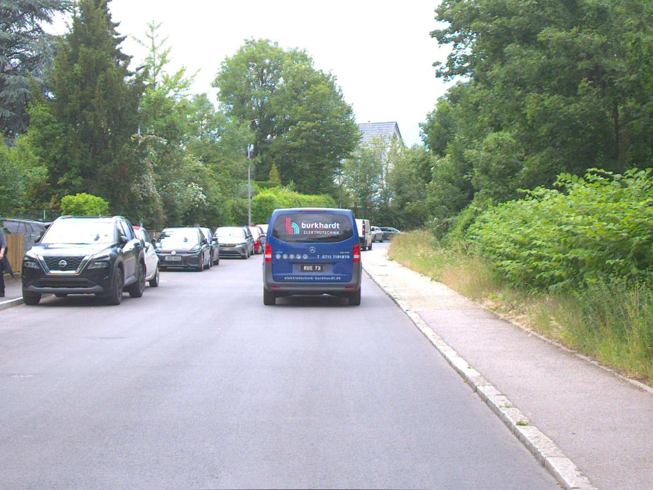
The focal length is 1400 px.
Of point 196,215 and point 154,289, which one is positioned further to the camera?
point 196,215

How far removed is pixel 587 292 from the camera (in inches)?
743

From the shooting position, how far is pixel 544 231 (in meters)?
21.3

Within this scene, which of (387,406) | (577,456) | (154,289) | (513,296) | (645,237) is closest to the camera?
(577,456)

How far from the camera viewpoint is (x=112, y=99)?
4829 centimetres

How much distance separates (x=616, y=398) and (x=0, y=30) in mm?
50300

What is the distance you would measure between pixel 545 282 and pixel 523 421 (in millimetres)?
11067

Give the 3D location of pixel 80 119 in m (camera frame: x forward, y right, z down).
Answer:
(49.41, -8.72, -4.40)

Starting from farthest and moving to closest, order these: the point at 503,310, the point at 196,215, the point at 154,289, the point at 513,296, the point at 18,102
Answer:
the point at 196,215 > the point at 18,102 > the point at 154,289 > the point at 513,296 > the point at 503,310

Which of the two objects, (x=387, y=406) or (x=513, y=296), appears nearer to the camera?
(x=387, y=406)

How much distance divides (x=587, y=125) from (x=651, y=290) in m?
22.0

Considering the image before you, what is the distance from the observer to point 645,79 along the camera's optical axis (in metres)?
34.1

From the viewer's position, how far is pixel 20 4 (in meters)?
60.1

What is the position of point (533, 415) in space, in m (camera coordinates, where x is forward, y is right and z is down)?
(11.06, 1.63, 1.34)

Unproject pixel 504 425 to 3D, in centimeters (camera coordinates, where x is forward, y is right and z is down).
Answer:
(1113, 141, 142)

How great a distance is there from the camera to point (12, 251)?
88.8 feet

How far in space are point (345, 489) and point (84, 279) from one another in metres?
18.3

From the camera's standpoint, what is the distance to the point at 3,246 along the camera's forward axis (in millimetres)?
27033

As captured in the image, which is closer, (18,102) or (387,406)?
(387,406)

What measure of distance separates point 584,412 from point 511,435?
90cm

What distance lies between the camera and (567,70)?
3580 centimetres

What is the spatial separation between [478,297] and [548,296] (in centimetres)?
729

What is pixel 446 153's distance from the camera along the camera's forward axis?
234ft
